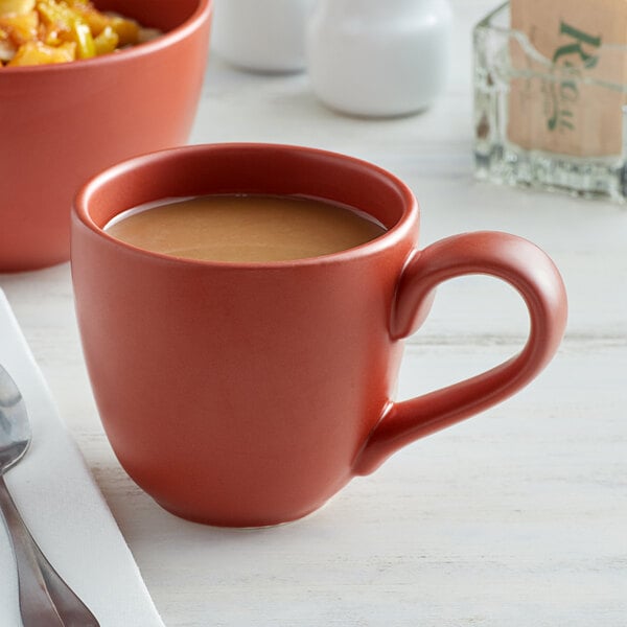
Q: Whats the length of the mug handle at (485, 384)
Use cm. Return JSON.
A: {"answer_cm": 7.1}
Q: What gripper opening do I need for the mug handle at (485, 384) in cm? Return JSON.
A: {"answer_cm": 4.1}
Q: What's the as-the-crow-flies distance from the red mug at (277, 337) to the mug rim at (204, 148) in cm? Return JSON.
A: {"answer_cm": 8.5}
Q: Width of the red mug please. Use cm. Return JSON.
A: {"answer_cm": 12.2}
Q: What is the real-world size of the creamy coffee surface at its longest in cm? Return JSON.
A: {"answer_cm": 7.5}
